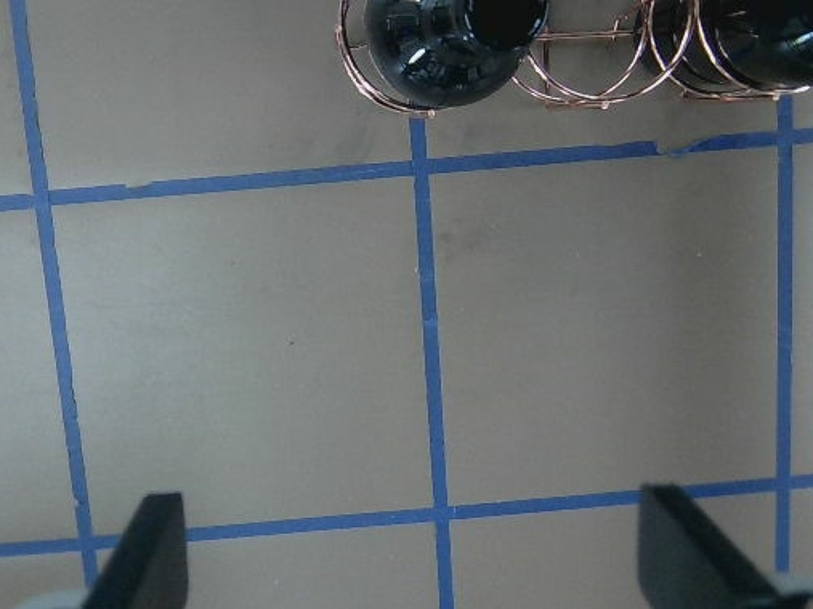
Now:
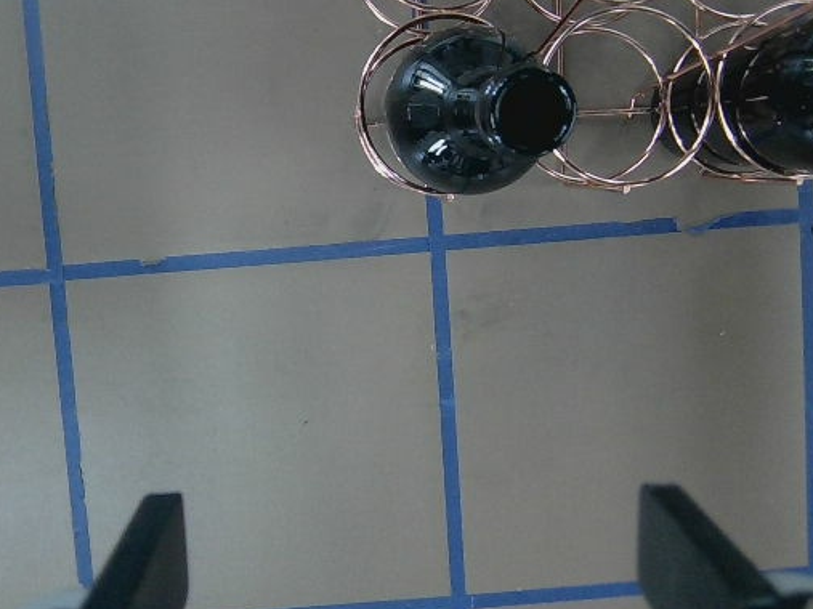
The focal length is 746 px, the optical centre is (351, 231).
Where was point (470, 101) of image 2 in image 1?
[447, 5]
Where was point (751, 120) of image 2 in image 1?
[730, 36]
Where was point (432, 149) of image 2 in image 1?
[412, 61]
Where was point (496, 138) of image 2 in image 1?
[470, 35]
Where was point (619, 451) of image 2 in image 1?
[597, 368]
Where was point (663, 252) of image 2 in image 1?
[643, 175]
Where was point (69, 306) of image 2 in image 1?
[57, 231]
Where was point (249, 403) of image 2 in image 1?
[236, 324]
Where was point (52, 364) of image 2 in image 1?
[41, 288]
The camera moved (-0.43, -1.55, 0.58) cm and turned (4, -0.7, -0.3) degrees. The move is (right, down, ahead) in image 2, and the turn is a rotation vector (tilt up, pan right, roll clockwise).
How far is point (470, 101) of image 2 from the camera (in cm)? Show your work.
In image 1: (447, 5)
Lens distortion: small
Without the rotation = (447, 5) rotated by (-4, 0.7, 0.3) degrees = (455, 61)
Disparity in y = 61 - 101 = -40 px
Pixels from centre = 61 - 231 = -170 px
Depth = (focal length * move down - pixels from centre * move ahead) / disparity = (746 * (-1.55) - (-170) * 0.58) / (-40) = (-1156.3 - (-98.6)) / (-40) = -1057.7 / (-40) = 26.4 cm
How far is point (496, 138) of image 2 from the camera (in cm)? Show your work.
In image 1: (470, 35)
Lens distortion: small
Without the rotation = (470, 35) rotated by (-4, 0.7, 0.3) degrees = (478, 90)
Disparity in y = 90 - 138 = -48 px
Pixels from centre = 90 - 231 = -141 px
Depth = (focal length * move down - pixels from centre * move ahead) / disparity = (746 * (-1.55) - (-141) * 0.58) / (-48) = (-1156.3 - (-81.78)) / (-48) = -1074.52 / (-48) = 22.4 cm
